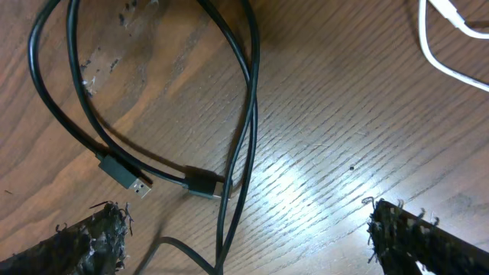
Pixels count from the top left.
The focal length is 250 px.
> What forward distance along the gripper's pointing direction separates the fingertips from the black USB plug at (133, 182) (centimeters)? No need to be exact. Digits only.
8
> Does the black USB plug at (133, 182) appear on the left or right relative to the tool tip?
left
